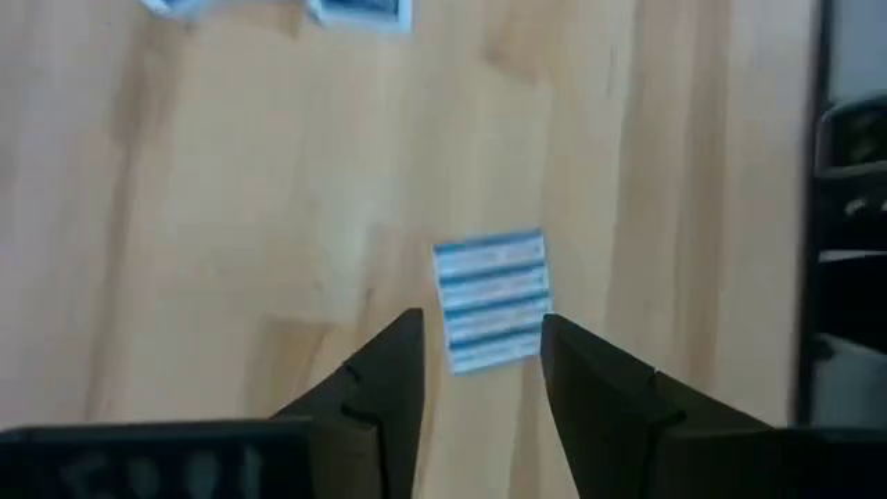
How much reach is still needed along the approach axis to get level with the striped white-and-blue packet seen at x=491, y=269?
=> 11.4 cm forward.
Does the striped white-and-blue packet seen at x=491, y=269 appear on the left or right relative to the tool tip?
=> My answer: right.
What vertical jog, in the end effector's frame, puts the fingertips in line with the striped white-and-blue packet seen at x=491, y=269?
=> You'd move 3.0 cm down.
